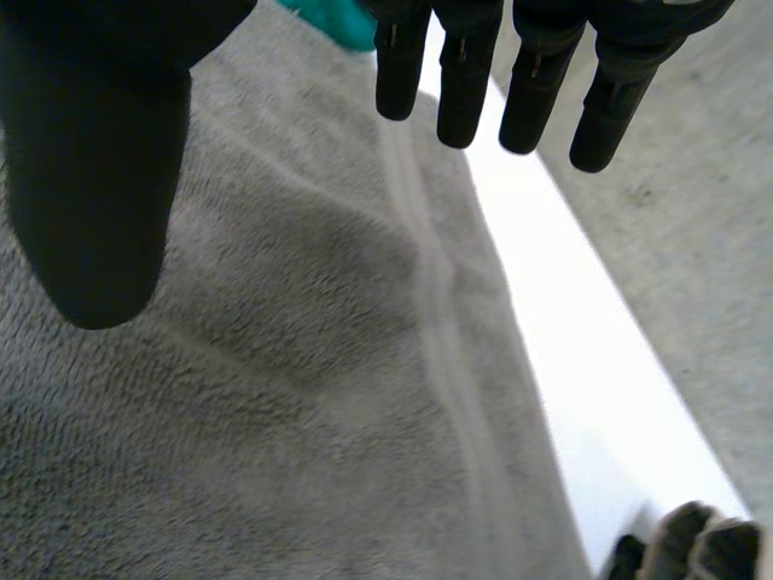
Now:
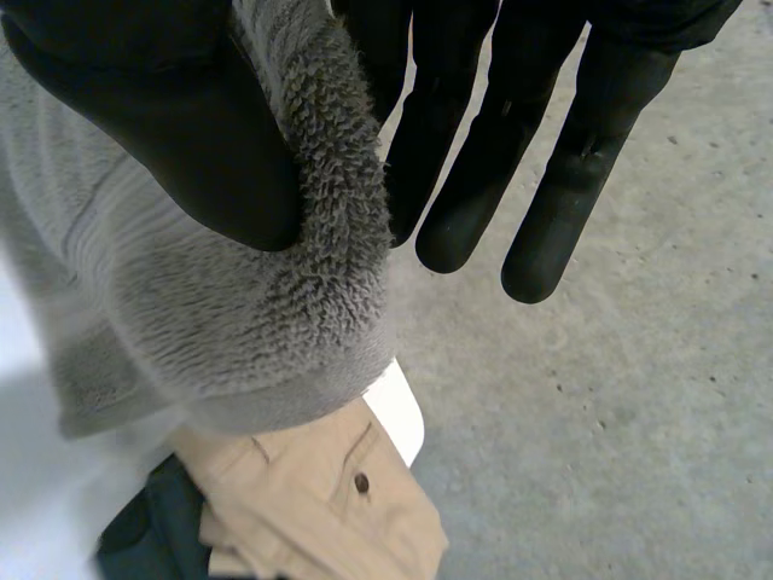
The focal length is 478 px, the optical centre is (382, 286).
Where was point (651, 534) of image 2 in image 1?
out of view
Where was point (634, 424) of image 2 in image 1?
out of view
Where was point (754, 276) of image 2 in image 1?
out of view
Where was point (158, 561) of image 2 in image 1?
out of view
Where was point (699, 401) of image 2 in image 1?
out of view
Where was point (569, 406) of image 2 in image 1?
out of view
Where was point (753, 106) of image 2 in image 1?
out of view
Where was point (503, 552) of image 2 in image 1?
out of view
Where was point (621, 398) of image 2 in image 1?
out of view
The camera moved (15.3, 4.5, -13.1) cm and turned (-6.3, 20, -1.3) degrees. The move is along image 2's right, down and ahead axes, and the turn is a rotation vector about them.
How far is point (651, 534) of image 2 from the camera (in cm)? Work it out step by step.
Same point in image 1: out of view, so can't triangulate
Estimated depth ≈ 58.8 cm
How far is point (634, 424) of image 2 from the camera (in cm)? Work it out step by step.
Same point in image 1: out of view, so can't triangulate
Estimated depth ≈ 58.1 cm
